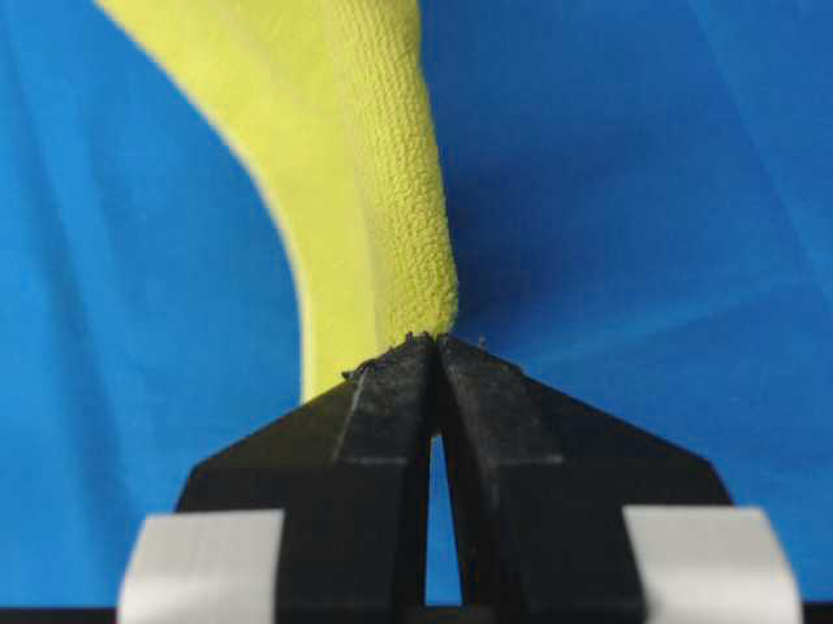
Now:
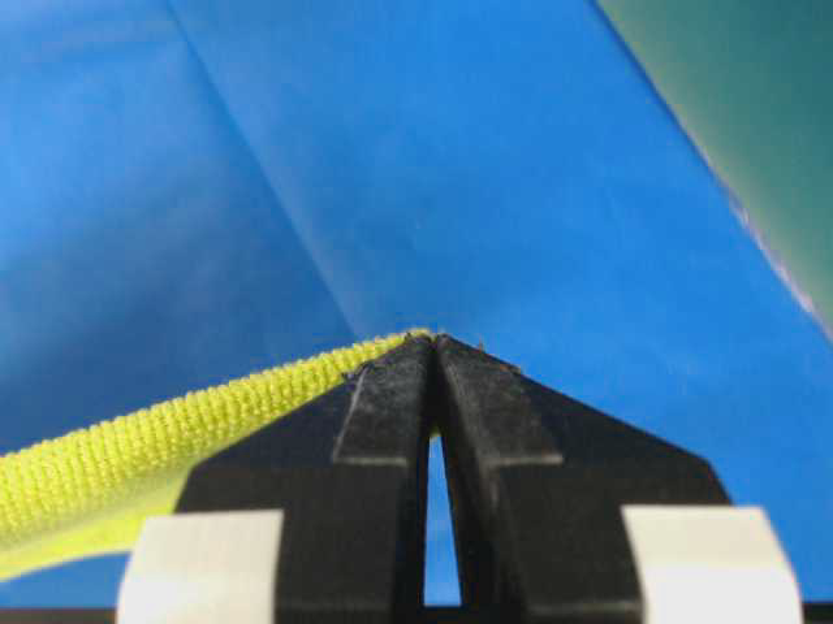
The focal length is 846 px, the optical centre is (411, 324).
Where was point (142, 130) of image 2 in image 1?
out of view
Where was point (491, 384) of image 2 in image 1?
on the gripper
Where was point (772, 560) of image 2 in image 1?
on the gripper
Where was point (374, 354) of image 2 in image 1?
moved
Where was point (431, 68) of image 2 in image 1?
out of view
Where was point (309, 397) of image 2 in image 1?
moved
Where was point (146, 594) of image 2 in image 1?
on the gripper
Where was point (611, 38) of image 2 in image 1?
out of view
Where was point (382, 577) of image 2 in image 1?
on the gripper
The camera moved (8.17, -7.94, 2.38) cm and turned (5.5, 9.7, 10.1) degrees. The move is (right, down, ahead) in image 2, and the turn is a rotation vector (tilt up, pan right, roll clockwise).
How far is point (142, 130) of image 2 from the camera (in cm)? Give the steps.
Match in image 1: out of view, so can't triangulate
Estimated depth ≈ 37.0 cm
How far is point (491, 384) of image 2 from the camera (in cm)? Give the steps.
Match in image 1: it moves with the camera, so can't triangulate
Estimated depth ≈ 12.0 cm
